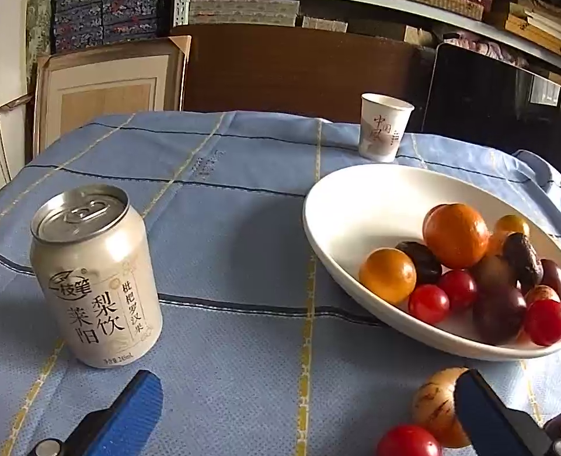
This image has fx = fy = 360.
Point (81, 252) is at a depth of 6 in.
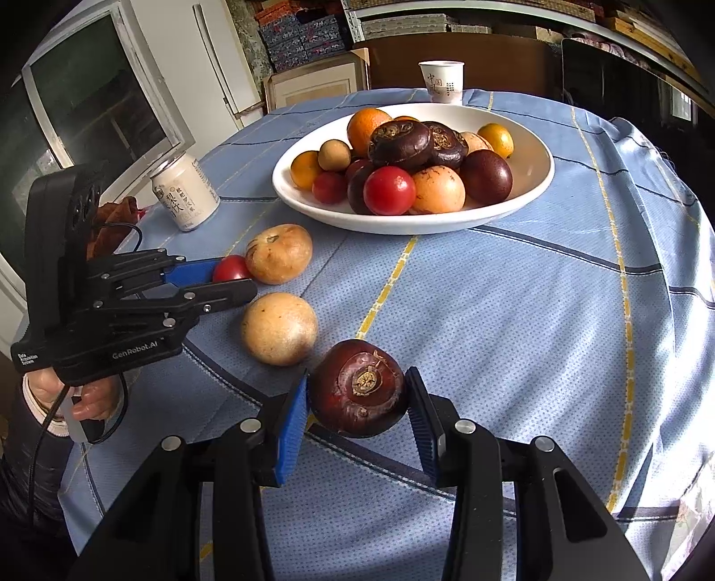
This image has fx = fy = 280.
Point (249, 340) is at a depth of 5 in.
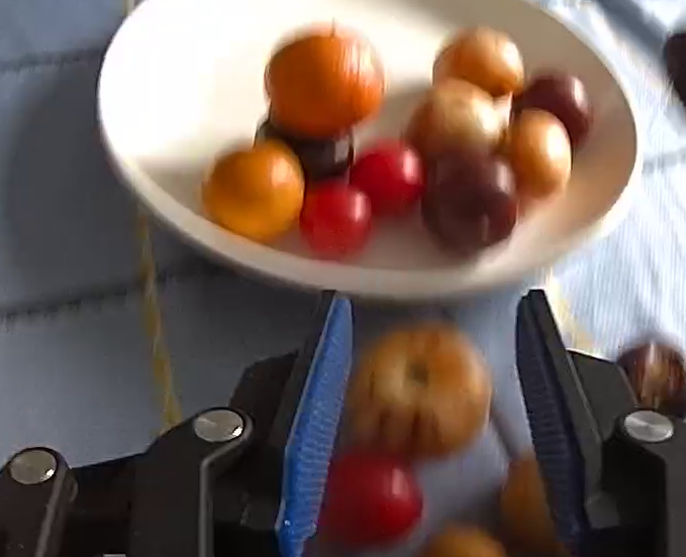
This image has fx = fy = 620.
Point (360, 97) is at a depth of 9 in.
